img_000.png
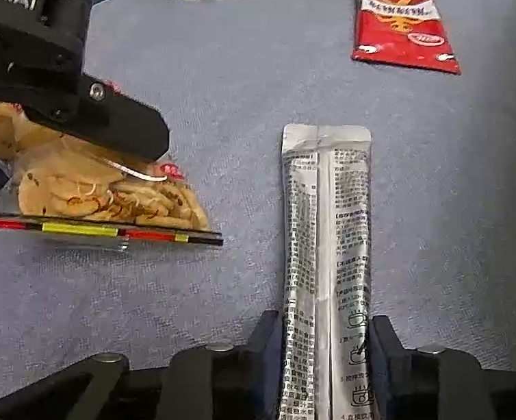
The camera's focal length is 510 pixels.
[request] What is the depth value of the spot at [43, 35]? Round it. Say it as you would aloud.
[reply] ten centimetres
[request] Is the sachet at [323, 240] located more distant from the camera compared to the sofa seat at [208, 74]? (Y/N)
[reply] N
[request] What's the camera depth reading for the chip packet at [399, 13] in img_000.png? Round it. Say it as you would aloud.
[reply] thirty-one centimetres
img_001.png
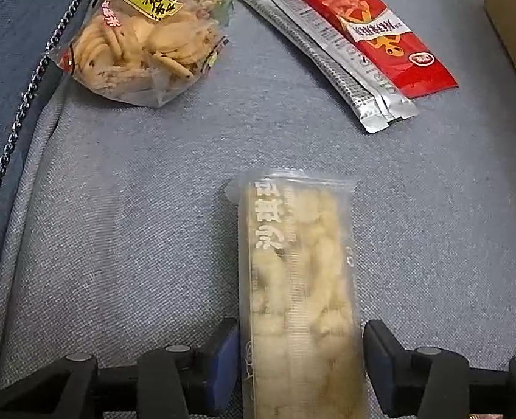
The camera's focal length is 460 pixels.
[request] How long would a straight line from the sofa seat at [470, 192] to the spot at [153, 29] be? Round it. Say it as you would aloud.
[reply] nineteen centimetres
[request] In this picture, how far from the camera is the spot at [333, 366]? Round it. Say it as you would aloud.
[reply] fourteen centimetres
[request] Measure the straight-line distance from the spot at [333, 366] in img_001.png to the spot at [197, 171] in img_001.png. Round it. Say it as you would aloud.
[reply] twelve centimetres
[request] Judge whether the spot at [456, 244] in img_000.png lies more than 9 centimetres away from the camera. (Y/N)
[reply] Y
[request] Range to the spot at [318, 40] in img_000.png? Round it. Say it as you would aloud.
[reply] thirty centimetres
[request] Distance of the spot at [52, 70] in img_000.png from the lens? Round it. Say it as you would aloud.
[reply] eleven centimetres
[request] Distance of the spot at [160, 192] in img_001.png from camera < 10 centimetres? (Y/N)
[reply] N
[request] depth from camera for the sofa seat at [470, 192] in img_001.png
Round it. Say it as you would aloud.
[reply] twenty-three centimetres
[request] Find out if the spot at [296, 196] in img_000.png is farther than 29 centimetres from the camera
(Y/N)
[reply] N
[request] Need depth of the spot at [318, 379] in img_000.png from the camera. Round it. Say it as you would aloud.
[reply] thirteen centimetres
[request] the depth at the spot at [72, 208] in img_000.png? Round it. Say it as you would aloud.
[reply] seventeen centimetres
